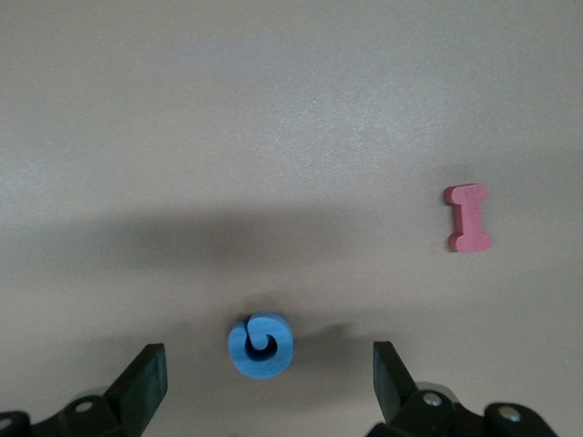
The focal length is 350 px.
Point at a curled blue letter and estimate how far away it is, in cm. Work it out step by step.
Position in the image: (260, 346)
Endpoints: (232, 361), (291, 331)
Apparent span = √((291 - 232)² + (361 - 331)²) = 66 px
True span ≈ 3.2 cm
Distance = focal length · true span / apparent span = 350 · 3.2 / 66 = 17.0 cm
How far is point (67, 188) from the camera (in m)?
0.167
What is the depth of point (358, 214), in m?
0.170
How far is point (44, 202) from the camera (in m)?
0.167
